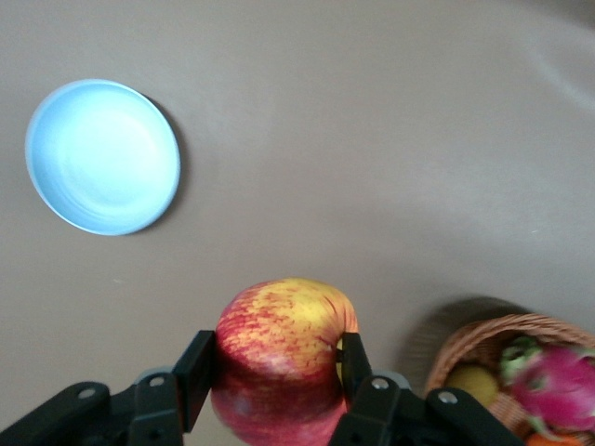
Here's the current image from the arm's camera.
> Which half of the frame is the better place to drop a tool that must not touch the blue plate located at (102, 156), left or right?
right
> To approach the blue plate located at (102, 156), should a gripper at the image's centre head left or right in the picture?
left
